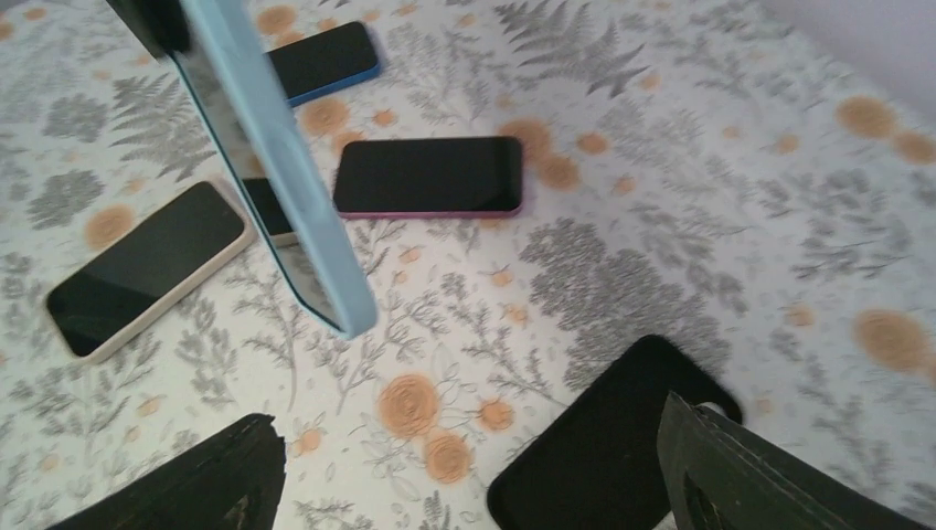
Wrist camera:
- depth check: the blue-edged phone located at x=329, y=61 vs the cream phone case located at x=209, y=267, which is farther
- The blue-edged phone is further away.
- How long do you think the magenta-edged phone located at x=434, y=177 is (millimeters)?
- About 144 mm.
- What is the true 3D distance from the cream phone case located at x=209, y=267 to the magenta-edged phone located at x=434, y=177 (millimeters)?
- 180 mm or so.
